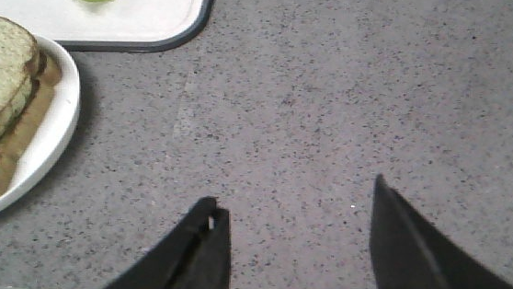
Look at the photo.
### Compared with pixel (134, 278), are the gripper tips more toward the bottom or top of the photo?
top

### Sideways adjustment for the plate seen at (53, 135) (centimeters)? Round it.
left 18

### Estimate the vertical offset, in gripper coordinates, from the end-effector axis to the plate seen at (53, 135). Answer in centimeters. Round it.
down 7

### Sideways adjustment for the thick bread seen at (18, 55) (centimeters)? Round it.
left 20

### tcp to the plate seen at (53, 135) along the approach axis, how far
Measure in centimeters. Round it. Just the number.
21

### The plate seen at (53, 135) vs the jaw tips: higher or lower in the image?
higher

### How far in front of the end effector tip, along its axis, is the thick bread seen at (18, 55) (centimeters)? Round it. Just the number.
23

